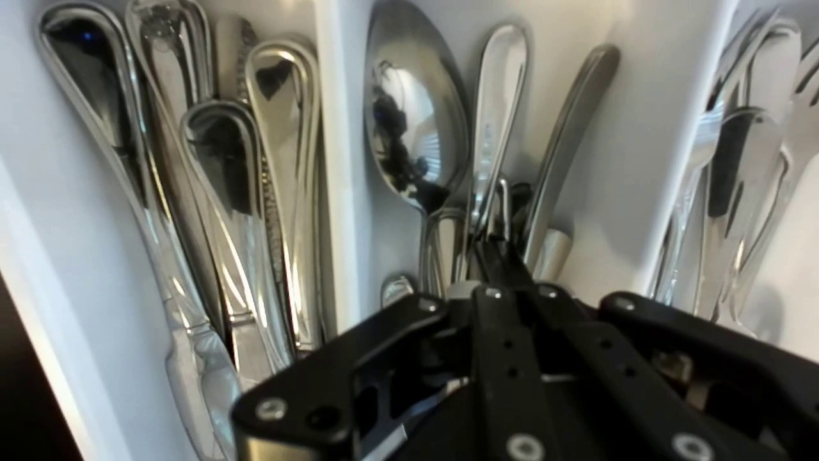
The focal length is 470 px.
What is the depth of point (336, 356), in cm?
10.1
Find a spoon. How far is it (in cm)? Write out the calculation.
Location: (416, 130)
Edge pixels: (370, 151), (468, 137)
Apparent span = √((468 - 370)² + (151 - 137)²) = 99 px
Physical span ≈ 3.2 cm
Distance from the camera = focal length · physical span / apparent span = 470 · 3.2 / 99 = 15.2 cm
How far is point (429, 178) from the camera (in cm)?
15.5
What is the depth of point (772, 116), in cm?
15.6
